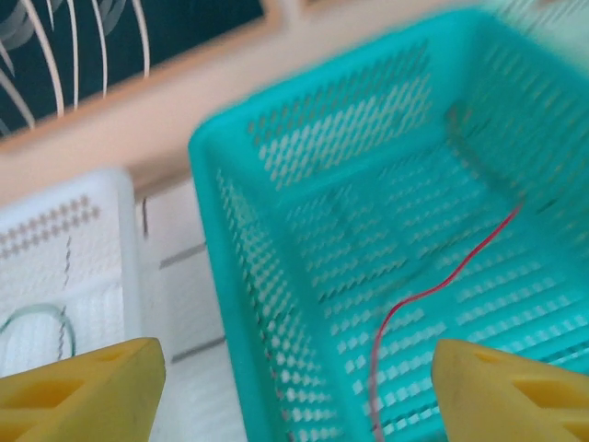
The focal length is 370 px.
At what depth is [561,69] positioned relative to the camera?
0.23 metres

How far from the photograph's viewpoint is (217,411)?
279mm

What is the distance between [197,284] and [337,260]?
0.440 ft

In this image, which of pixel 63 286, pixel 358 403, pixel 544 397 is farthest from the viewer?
pixel 63 286

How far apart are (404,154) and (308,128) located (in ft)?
0.33

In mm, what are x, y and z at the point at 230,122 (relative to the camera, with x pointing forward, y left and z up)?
(298, 51, 82)

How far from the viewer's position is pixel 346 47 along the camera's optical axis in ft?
1.29

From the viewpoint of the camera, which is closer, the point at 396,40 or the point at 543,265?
the point at 543,265

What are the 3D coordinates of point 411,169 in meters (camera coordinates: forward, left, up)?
(0.342, -0.112, 0.050)

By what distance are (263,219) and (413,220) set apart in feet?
0.44

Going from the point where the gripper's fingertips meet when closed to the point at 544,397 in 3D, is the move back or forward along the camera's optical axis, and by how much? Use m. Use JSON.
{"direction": "back", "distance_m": 0.022}

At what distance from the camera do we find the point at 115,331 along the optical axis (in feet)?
1.10

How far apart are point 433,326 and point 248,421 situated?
0.16 meters

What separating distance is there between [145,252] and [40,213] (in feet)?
0.33

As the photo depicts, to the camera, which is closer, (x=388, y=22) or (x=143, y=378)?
(x=143, y=378)

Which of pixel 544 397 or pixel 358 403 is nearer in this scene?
pixel 544 397

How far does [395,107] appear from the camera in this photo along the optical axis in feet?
1.09

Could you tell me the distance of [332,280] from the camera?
30.7 cm

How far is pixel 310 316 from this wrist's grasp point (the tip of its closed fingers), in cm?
20.4

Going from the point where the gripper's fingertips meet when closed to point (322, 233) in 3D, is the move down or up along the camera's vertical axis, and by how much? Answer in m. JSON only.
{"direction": "up", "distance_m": 0.025}

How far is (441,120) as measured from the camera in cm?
34.4

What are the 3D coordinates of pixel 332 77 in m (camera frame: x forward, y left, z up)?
(0.298, -0.033, 0.119)

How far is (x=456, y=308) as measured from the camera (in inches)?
10.58

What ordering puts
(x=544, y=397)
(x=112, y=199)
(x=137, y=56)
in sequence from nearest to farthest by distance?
1. (x=544, y=397)
2. (x=112, y=199)
3. (x=137, y=56)

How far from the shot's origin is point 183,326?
0.32m

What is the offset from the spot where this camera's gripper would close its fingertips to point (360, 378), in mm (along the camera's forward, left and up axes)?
(167, -47, -78)

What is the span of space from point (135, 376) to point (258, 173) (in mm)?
268
